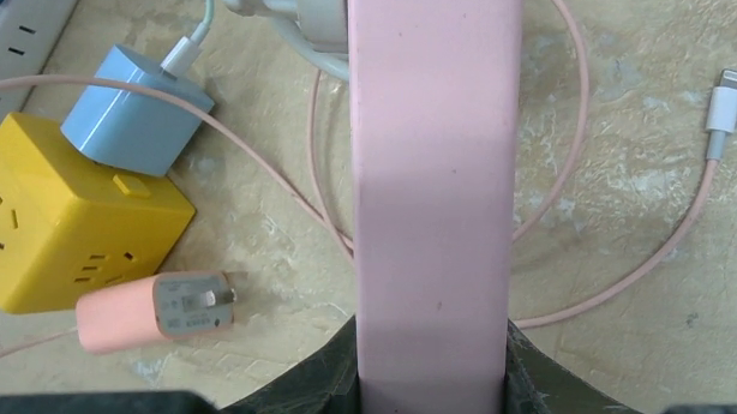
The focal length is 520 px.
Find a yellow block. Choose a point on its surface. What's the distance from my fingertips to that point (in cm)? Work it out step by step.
Where the fingertips would meet: pixel (434, 323), depth ≈ 14.8 cm
Yellow block: pixel (66, 225), depth ≈ 19.4 cm
Forward = object depth − fingertip depth = 19.4 − 14.8 = 4.6 cm
Right of the fingertips ≈ -13.9 cm
Down from the fingertips ≈ -2.9 cm
Total distance = √(forward² + right² + down²) = √(4.6² + (-13.9)² + (-2.9)²) = 14.9 cm
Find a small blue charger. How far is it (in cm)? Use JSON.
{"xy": [126, 129], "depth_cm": 20.7}
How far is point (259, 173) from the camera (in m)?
0.235
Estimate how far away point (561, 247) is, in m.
0.190
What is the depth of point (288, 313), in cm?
22.6
